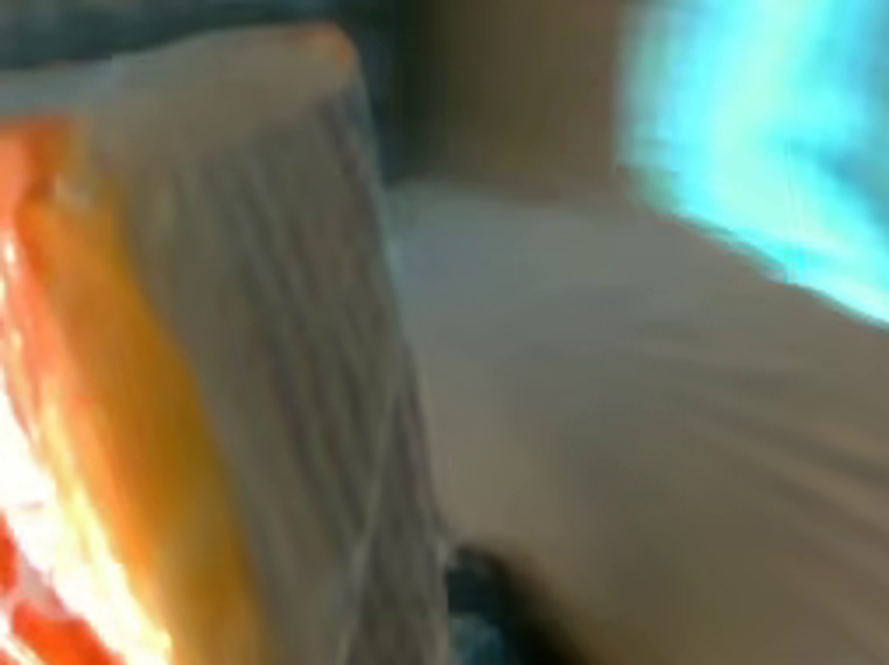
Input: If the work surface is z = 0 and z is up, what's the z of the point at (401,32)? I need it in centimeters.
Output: Relative to the work surface, the height of the point at (401,32) is 2.0cm.
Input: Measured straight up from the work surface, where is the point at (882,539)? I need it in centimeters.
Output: Measured up from the work surface, the point at (882,539) is at 0.0cm.
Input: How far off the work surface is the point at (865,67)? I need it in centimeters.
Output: The point at (865,67) is 2.8cm above the work surface.
